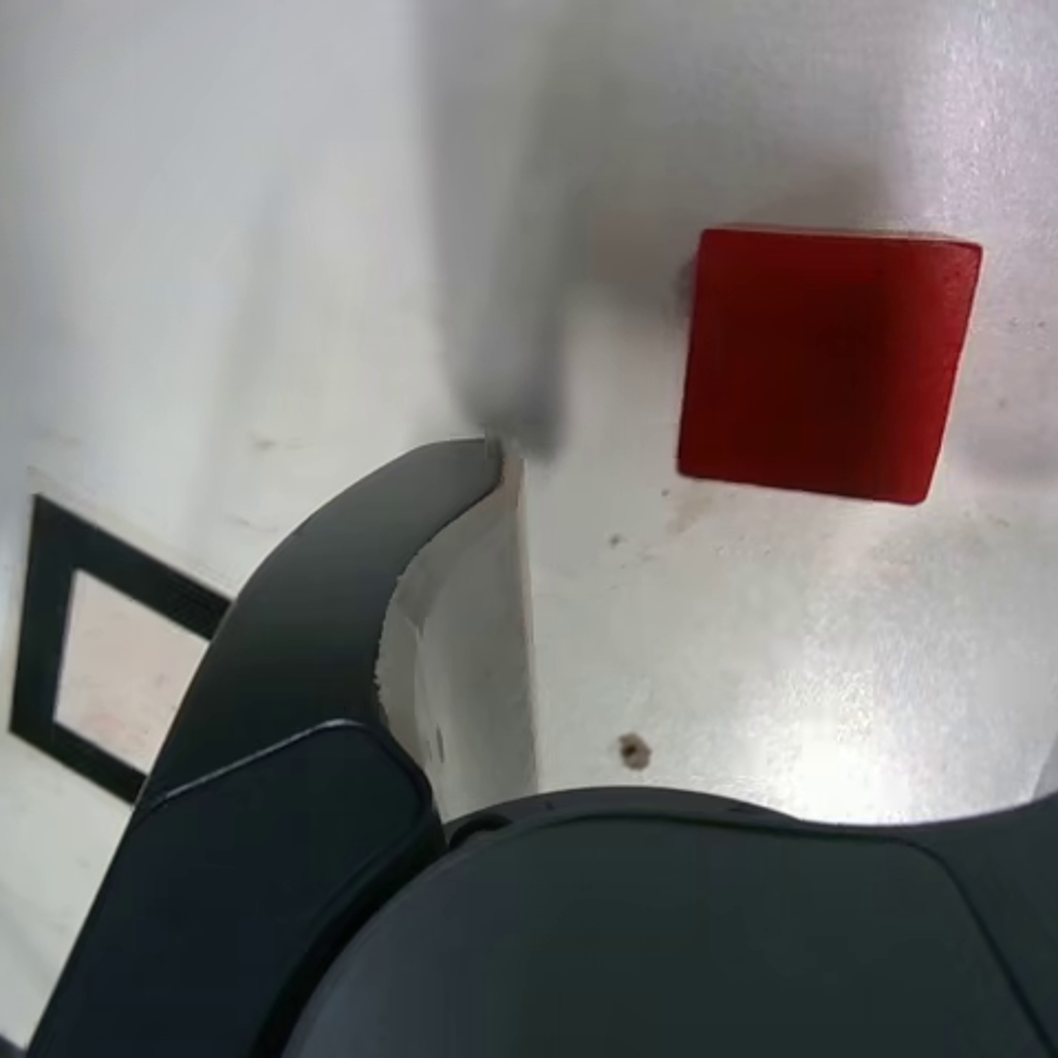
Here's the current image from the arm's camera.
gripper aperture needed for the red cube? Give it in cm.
4.2 cm
